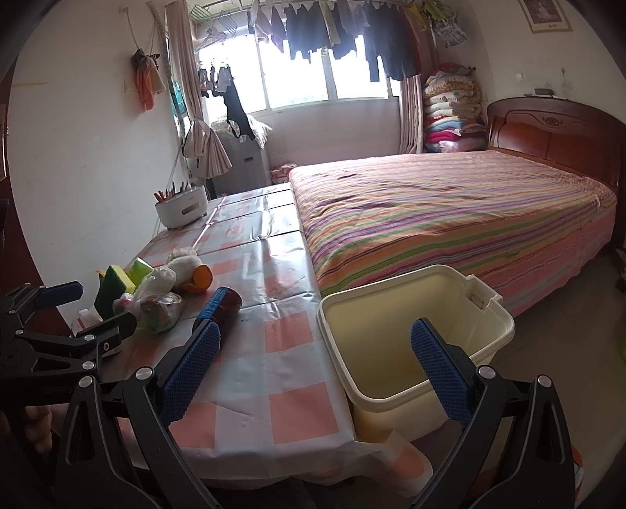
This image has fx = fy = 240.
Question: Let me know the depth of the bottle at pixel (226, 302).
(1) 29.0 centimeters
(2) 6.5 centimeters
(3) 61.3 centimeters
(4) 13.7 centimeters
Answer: 1

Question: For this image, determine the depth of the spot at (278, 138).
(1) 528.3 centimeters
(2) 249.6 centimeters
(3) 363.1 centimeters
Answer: 2

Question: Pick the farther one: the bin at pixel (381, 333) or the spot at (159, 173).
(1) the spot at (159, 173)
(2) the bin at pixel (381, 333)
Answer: 1

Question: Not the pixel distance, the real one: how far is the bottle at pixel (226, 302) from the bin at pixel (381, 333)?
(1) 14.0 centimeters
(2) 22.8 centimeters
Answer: 2

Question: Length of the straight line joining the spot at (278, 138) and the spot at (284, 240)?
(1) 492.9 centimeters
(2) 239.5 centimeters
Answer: 2

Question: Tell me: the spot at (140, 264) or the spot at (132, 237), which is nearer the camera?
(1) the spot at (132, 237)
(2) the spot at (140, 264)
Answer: 2

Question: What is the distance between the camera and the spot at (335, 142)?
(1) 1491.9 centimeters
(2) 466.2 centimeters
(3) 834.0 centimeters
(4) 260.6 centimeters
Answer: 4

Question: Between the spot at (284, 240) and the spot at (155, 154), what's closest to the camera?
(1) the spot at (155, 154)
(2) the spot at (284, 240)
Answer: 2

